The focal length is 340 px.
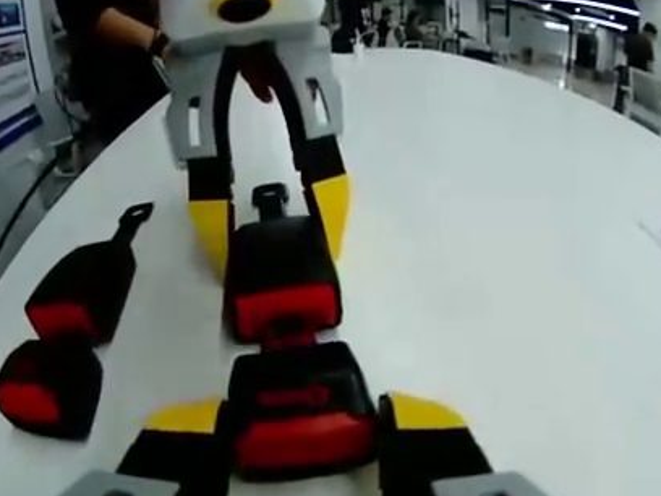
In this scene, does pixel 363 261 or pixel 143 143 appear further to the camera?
pixel 143 143

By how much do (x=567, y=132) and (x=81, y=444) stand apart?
64.9cm

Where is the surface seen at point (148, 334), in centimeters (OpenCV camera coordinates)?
(-9.3, 4.5, 15.4)

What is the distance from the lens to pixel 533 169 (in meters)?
0.303

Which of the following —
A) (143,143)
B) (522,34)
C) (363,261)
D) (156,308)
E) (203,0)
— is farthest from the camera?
(522,34)

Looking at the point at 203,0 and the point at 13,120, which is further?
the point at 13,120

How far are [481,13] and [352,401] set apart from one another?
6.403 metres

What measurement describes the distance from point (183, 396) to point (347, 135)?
32.6 cm

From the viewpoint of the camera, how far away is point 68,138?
139.1 cm

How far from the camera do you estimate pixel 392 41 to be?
15.696ft

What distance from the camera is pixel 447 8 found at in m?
4.538

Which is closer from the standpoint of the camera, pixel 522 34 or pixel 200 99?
pixel 200 99

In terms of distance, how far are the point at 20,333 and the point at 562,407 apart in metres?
0.304

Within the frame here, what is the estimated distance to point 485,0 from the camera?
166.59 inches

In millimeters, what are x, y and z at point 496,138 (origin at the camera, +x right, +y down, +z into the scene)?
(207, -133, 372)

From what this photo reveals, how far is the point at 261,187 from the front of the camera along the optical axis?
9.78 inches

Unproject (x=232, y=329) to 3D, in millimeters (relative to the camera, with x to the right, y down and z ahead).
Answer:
(-47, 40, 157)

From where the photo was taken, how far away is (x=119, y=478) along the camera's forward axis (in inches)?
1.95

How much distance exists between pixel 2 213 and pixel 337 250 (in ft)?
1.076

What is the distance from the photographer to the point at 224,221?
0.166 m

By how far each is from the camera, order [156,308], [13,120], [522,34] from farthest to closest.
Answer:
[522,34]
[13,120]
[156,308]

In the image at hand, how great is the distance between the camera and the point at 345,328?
159 mm
